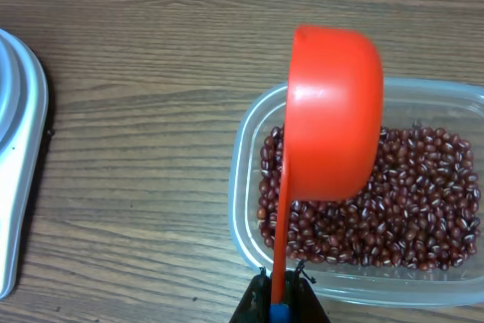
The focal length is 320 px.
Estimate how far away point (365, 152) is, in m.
0.09
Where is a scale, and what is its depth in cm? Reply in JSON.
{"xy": [9, 112], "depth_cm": 24.1}
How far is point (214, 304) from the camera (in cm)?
23.4
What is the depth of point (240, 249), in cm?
16.6
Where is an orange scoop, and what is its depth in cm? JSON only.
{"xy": [335, 83], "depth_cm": 9.1}
